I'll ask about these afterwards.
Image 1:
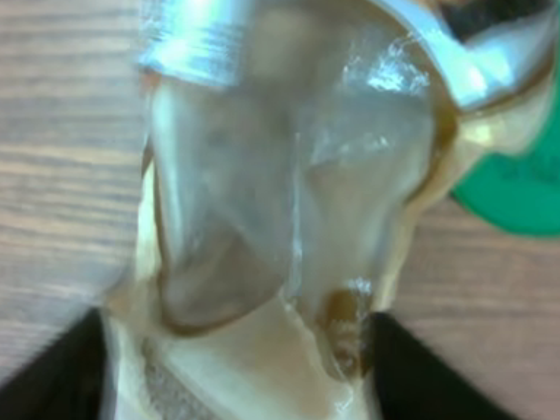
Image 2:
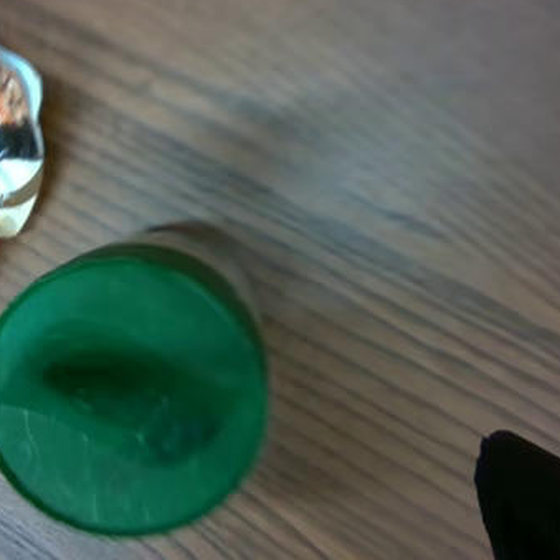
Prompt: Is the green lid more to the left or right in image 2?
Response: Left.

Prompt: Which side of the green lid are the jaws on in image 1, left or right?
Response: Left.

